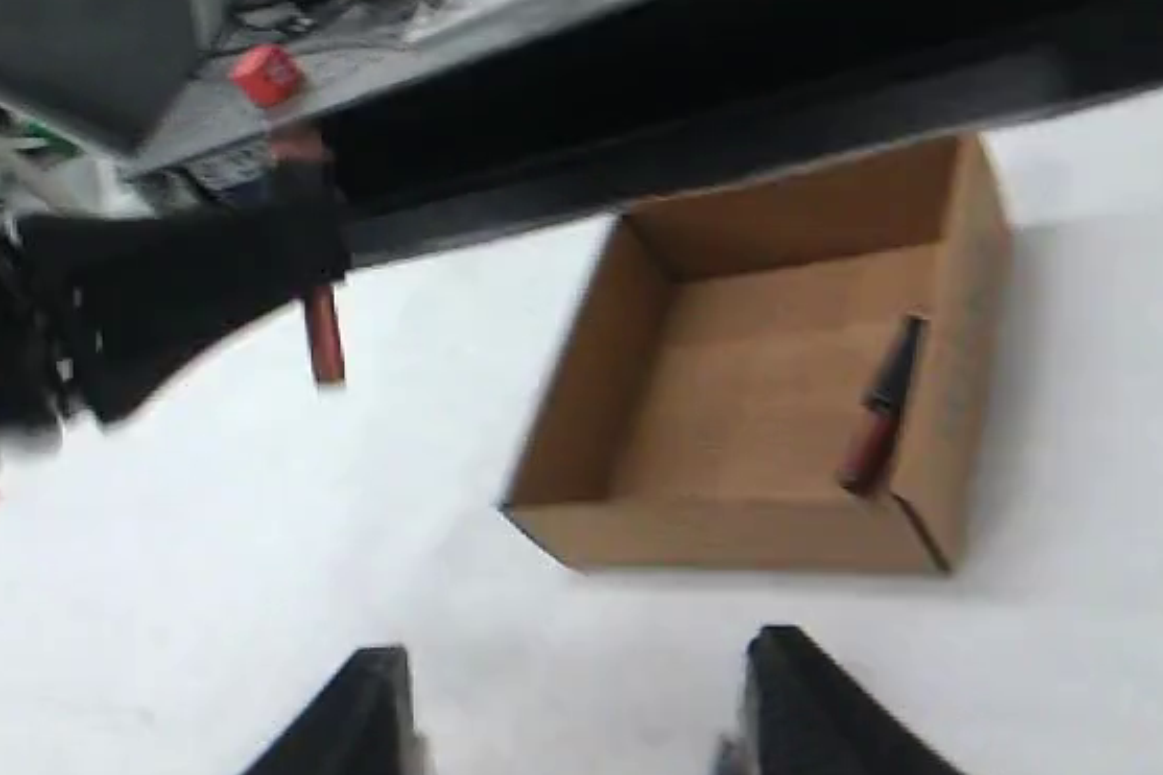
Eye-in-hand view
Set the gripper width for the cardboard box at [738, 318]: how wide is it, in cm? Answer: It's about 15.6 cm across.
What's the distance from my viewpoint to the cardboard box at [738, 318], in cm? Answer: The cardboard box at [738, 318] sits about 43.7 cm away.
